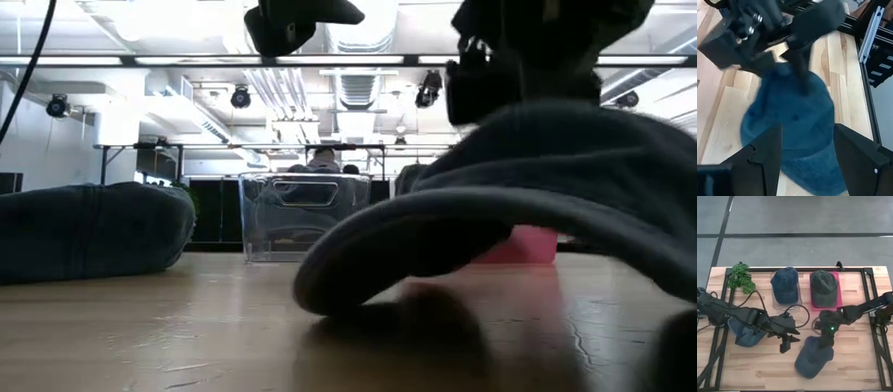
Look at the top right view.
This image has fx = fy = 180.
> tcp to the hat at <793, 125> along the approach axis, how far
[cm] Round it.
13 centimeters.
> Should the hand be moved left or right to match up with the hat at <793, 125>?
Left.
